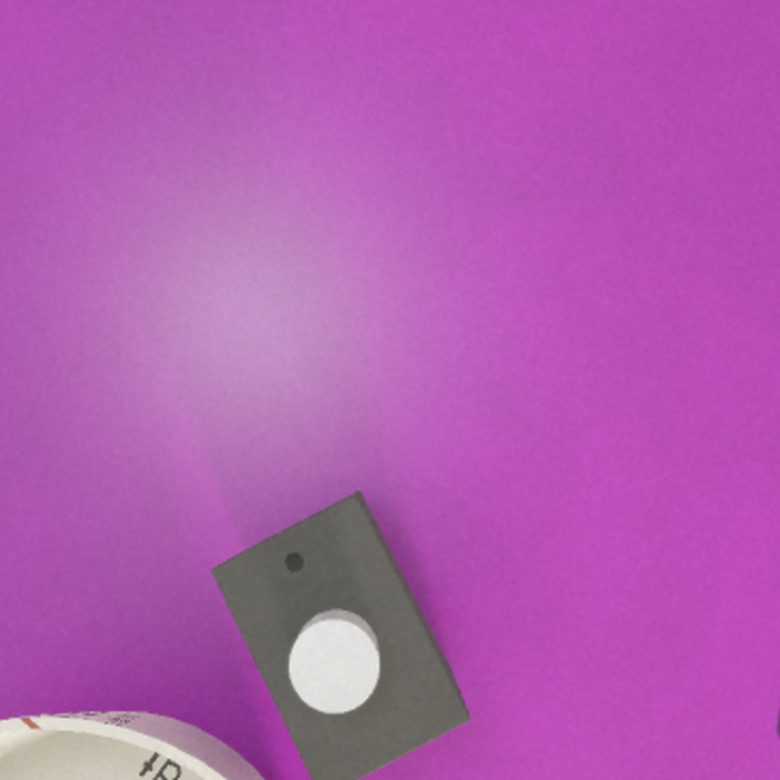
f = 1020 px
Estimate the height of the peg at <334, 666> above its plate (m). 0.021
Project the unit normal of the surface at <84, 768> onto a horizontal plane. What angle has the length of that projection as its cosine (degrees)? 90
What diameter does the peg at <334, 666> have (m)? 0.024
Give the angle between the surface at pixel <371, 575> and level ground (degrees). 0
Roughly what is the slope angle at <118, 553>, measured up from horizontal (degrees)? 0
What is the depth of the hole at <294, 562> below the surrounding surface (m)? 0.004
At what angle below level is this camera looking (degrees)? 85
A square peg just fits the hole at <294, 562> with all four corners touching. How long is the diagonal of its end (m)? 0.006
